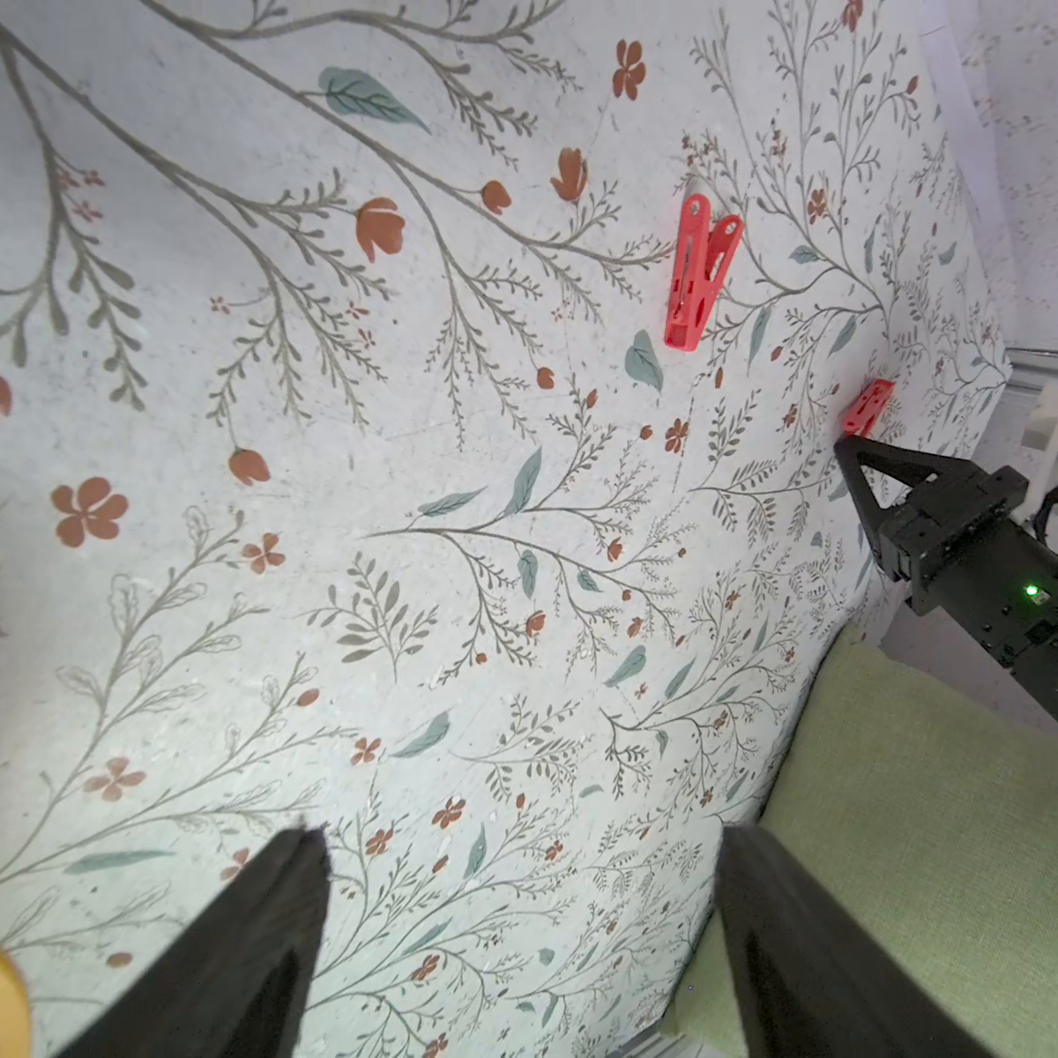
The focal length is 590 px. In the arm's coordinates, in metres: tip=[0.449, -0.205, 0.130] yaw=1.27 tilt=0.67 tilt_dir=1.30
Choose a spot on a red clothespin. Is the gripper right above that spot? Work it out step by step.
Red clothespin: pixel (863, 416)
Going straight down, the gripper lands at: (282, 547)
Gap right in the image ~ 0.390 m
Gap up in the image ~ -0.031 m (measured in the arm's xy plane; from this camera angle, the point appears above the landing spot)
Image right, in the arm's axes = (cos(yaw), sin(yaw)) = (cos(1.27), sin(1.27)) = (0.296, 0.955)
Image up, in the arm's axes = (-sin(yaw), cos(yaw)) = (-0.955, 0.296)
Move = gap right * image right + gap up * image up = 0.390 * (0.296, 0.955) + (-0.031) * (-0.955, 0.296) = (0.145, 0.363) m
New position = tip + move = (0.449, -0.205) + (0.145, 0.363) = (0.594, 0.158) m
Distance to move = sqrt(0.145**2 + 0.363**2) = 0.391 m
Lined up (within 0.02 m)? 0.391 >= 0.02, so no
